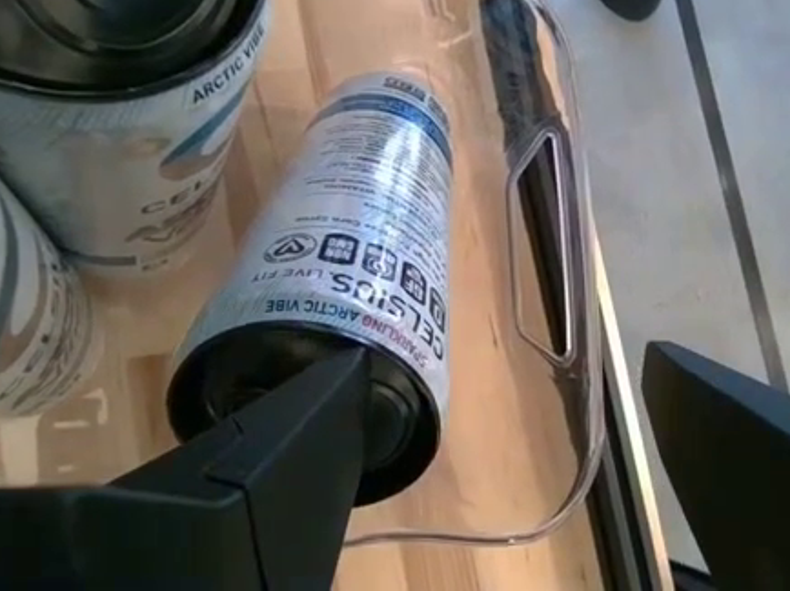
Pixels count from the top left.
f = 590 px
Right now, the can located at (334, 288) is 4 cm from the gripper tips.
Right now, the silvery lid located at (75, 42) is 10 cm from the gripper tips.
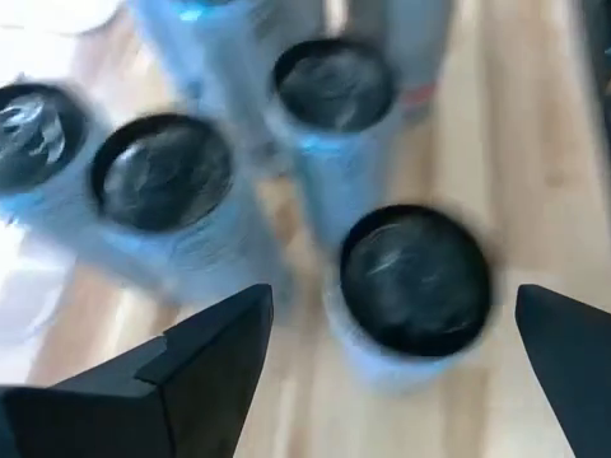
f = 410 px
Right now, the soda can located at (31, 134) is 16 cm from the gripper tips.
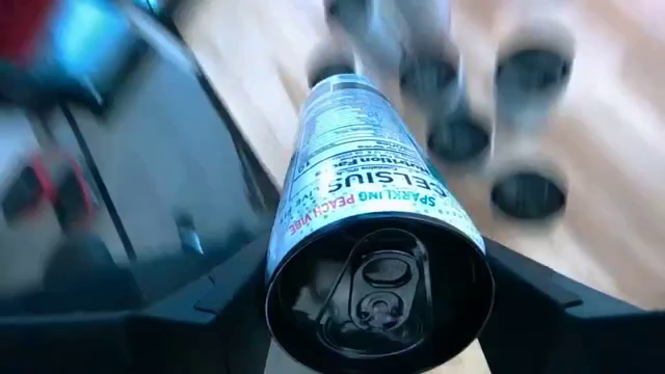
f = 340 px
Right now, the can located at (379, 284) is 3 cm from the gripper tips.
